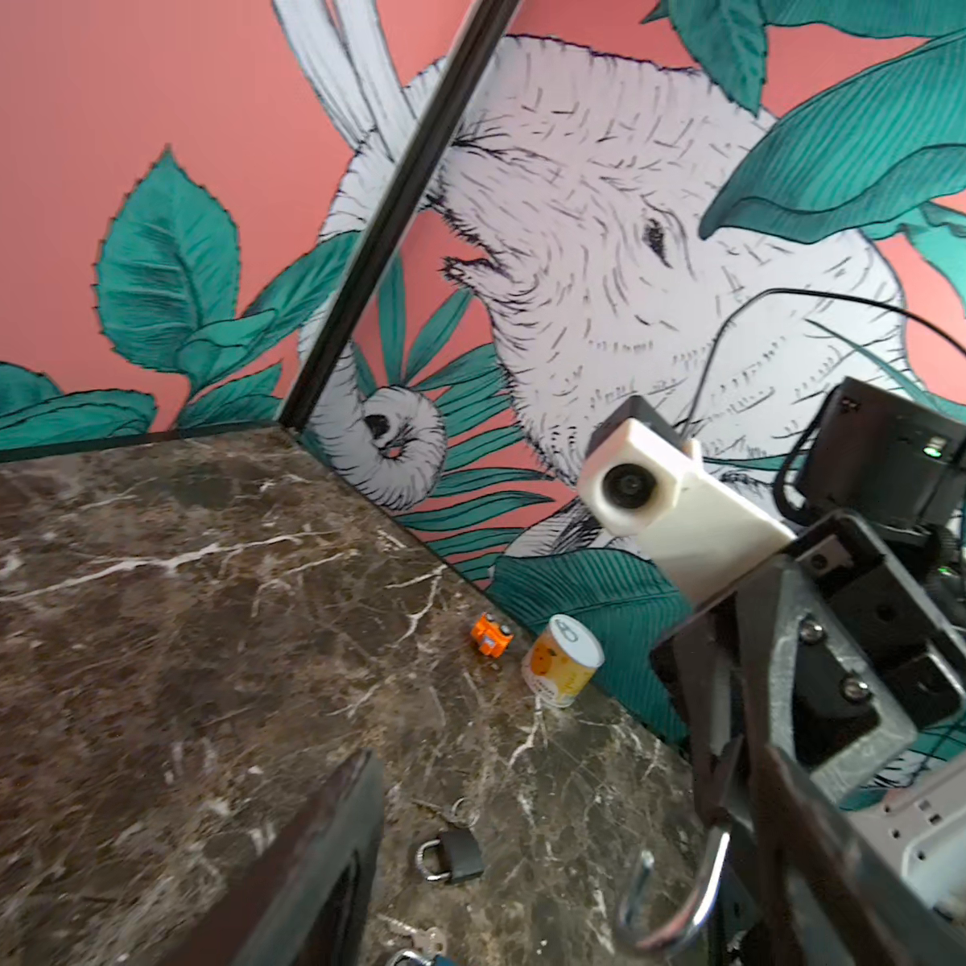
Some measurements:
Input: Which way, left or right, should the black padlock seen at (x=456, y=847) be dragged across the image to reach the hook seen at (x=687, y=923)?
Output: right
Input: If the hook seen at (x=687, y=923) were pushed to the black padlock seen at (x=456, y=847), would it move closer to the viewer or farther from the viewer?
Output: farther
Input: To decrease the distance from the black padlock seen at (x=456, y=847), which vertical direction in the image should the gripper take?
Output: down
